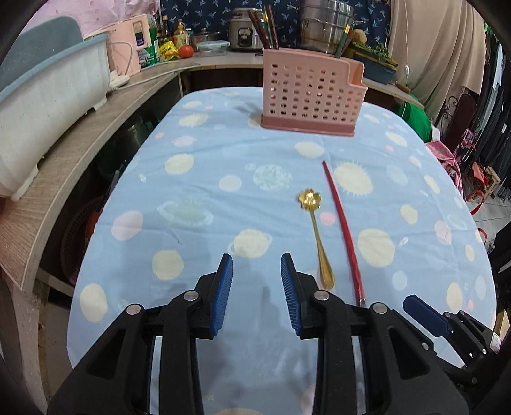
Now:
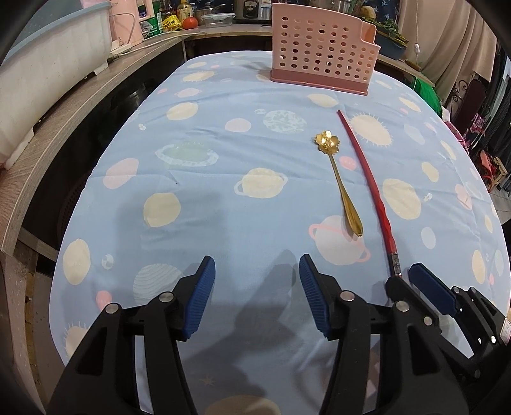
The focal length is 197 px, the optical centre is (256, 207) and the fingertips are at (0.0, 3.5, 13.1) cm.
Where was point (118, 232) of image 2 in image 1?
[130, 281]
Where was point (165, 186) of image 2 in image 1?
[168, 244]
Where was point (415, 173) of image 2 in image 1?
[393, 219]
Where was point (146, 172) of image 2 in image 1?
[150, 227]
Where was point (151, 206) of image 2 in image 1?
[158, 261]
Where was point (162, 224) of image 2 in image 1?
[169, 278]
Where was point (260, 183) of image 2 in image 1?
[249, 243]
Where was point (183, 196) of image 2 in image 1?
[185, 254]
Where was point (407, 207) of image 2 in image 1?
[380, 254]
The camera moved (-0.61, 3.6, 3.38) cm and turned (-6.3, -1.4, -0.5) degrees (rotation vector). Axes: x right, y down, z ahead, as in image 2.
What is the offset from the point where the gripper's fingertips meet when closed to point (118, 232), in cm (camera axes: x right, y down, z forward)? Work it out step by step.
Same point in image 1: (130, 281)
Lens distortion: too large to triangulate
Estimated depth: about 14.1 cm
Right of the camera: about -12.1 cm
Down from the camera: about 2.3 cm
From the fingertips = (right, down, depth) - fingertips = (-12.1, 2.3, 14.1) - (0.0, 3.5, 13.1) = (-12.1, -1.2, 1.0) cm
Between the fingers? no
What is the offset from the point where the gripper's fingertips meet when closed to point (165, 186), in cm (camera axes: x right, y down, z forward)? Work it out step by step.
Same point in image 1: (168, 244)
Lens distortion: too large to triangulate
Estimated depth: about 16.6 cm
Right of the camera: about -8.3 cm
Down from the camera: about -1.8 cm
From the fingertips = (right, down, depth) - fingertips = (-8.3, -1.8, 16.6) - (0.0, 3.5, 13.1) = (-8.3, -5.3, 3.5) cm
Between the fingers? no
